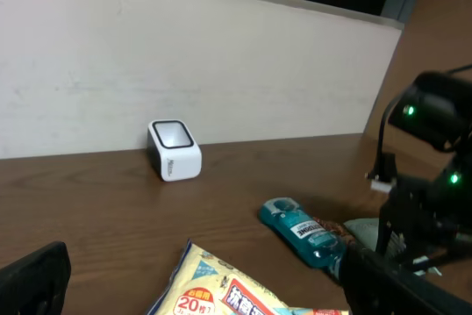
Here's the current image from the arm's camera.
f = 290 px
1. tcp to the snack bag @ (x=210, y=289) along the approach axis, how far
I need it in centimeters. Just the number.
13.3
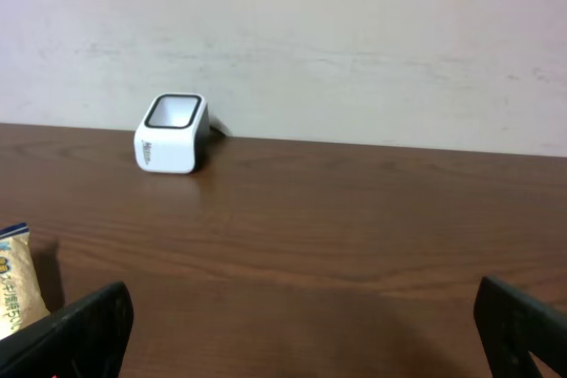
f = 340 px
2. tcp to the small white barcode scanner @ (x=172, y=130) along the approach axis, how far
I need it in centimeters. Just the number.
39.3
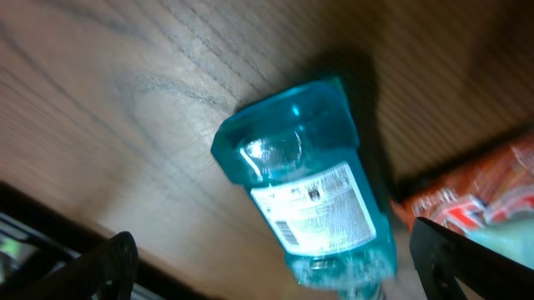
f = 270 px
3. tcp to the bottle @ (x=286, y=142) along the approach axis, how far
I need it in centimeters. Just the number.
4.3
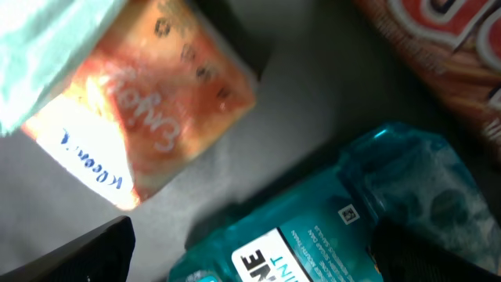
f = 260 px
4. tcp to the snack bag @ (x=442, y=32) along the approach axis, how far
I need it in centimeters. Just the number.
1.5
